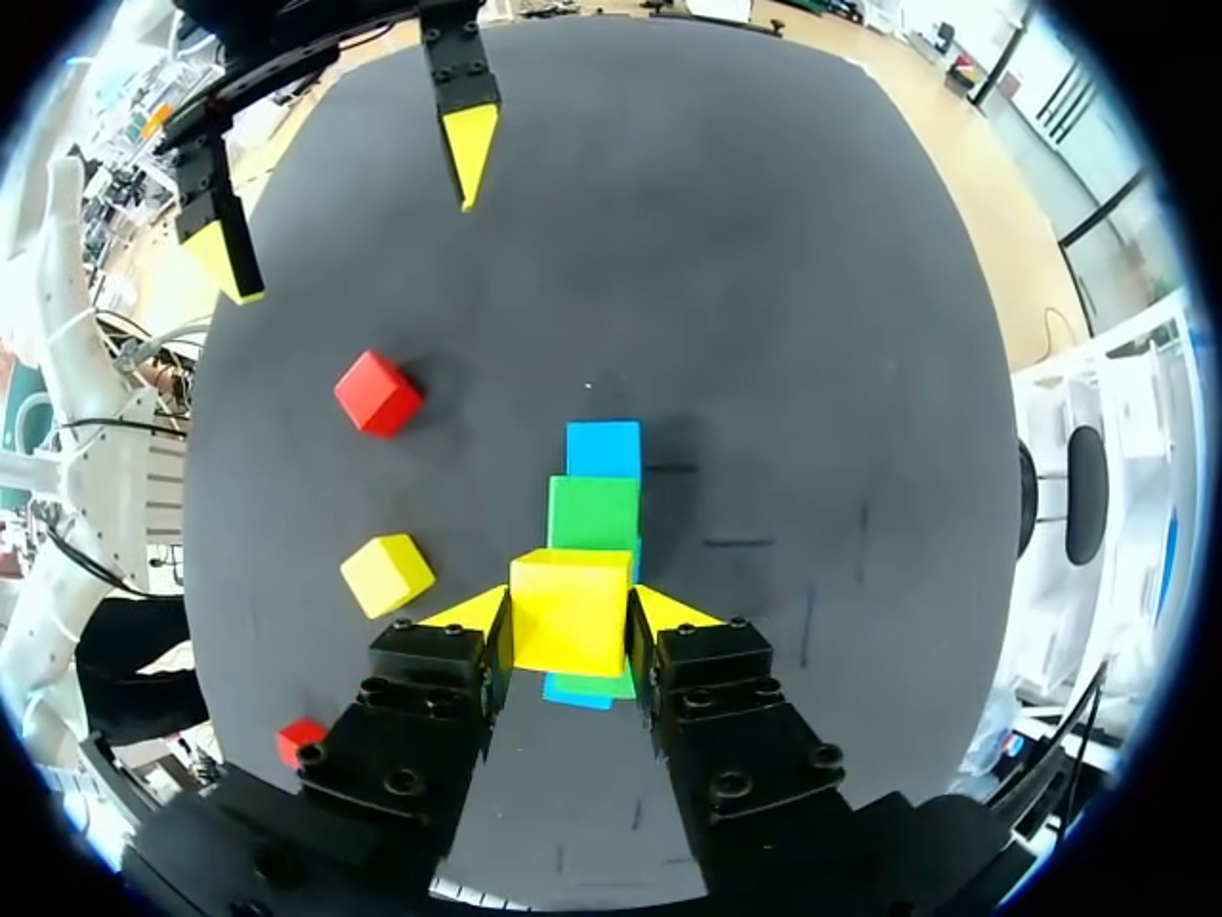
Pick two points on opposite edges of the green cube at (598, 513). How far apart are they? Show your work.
True span ≈ 3.0 cm
Edge pixels: (549, 512), (639, 515)
Span in pixels = √((639 − 549)² + (515 − 512)²) = 90 px
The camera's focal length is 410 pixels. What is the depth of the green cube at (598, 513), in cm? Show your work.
Depth = focal length × true span / span in pixels = 410 × 3.0 / 90 = 13.7 cm
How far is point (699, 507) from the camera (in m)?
0.19
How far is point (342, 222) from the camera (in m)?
0.23
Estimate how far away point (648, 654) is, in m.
0.08
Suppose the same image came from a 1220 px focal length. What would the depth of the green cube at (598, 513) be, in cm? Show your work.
Depth = focal length × true span / span in pixels = 1220 × 3.0 / 90 = 40.7 cm
